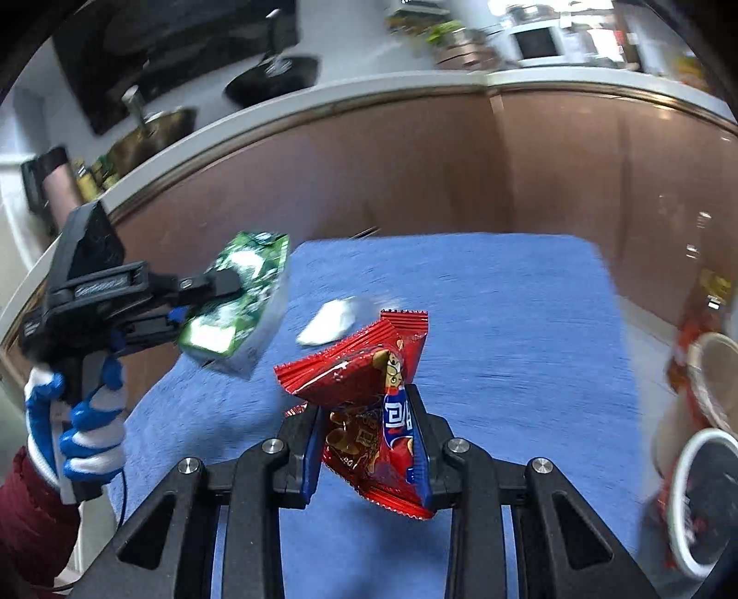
In this image, which is closer: point column 445, row 314 or the red snack wrapper at pixel column 369, row 392?
the red snack wrapper at pixel column 369, row 392
quick check: the towel at pixel column 508, row 323 or point column 316, row 502 closer to cam?
point column 316, row 502
What depth would a depth sensor at the camera report for point column 513, row 296?
approx. 11.7 inches
need distance the red snack wrapper at pixel column 369, row 392 to the towel at pixel column 508, row 323
approx. 8.8 inches
Tell me whether point column 264, row 189 is closer to the camera than point column 502, row 433. Answer yes or no.
no
Measure how far point column 316, row 502 and point column 256, row 290 are from each other.
approx. 6.8 inches
